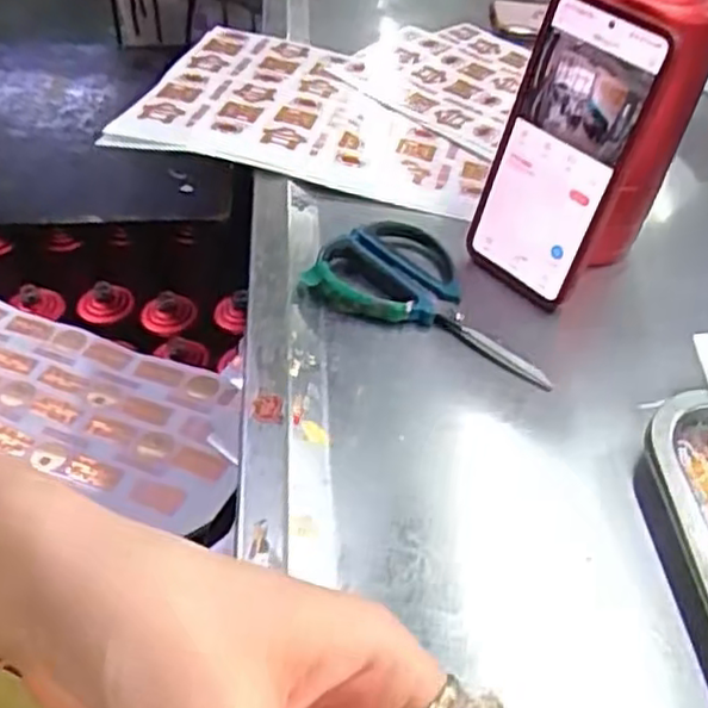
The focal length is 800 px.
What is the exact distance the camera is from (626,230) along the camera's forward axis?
531 mm

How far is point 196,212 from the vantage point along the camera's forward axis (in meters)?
1.24

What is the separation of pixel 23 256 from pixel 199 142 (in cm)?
74.6

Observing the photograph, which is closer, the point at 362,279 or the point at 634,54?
the point at 634,54

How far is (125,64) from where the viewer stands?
5.112 feet

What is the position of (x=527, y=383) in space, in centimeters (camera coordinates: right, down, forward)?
(10.0, 1.7, 45.7)

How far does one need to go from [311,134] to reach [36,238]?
731mm

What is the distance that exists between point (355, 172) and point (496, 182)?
124mm

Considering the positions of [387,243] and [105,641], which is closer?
[105,641]

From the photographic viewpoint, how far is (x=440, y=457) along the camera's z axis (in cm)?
41.0

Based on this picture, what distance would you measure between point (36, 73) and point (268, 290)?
1.20 meters

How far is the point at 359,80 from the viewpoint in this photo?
27.48 inches

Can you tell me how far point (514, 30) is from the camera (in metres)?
0.84

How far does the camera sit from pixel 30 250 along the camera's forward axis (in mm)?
1230

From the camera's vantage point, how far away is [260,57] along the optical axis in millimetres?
711

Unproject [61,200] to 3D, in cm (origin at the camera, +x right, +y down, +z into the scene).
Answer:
(-44.0, -23.0, 123.7)

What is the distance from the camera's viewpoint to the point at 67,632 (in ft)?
0.63

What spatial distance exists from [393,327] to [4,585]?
12.14 inches

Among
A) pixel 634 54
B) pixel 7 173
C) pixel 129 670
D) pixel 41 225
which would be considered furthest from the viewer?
pixel 7 173

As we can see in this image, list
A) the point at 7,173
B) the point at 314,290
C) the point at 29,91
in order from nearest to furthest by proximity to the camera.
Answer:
the point at 314,290 < the point at 7,173 < the point at 29,91

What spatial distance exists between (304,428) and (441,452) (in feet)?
0.24

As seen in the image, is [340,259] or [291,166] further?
[291,166]

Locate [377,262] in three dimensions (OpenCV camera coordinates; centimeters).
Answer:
(1.5, -5.8, 51.2)
